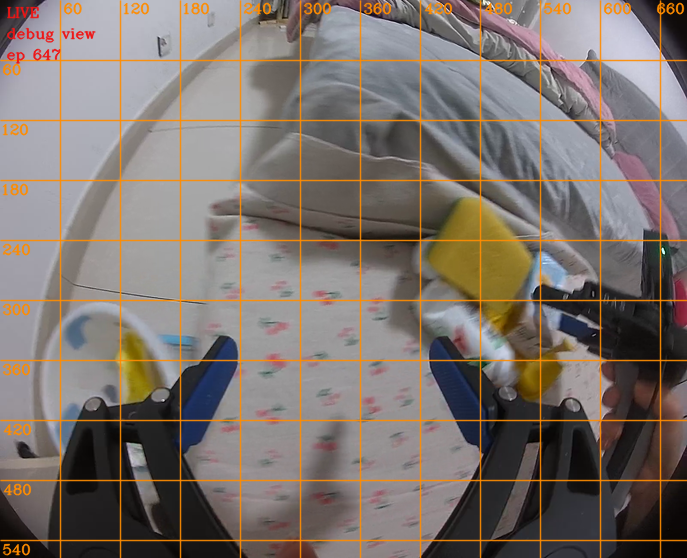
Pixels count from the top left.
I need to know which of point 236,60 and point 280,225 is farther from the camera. Point 236,60 is further away.
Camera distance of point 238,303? The camera is 18.5 cm from point 238,303.
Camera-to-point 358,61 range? 15.3 cm or so.
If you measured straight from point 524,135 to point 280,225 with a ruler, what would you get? Roughly 26.5 cm in a straight line.
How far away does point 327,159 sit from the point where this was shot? Around 16.5 cm.
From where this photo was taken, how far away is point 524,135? About 19.5 cm from the camera.
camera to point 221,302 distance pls The camera is 18.1 cm from point 221,302.
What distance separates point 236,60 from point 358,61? I get 138.8 cm.
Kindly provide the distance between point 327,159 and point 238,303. I get 12.0 cm.
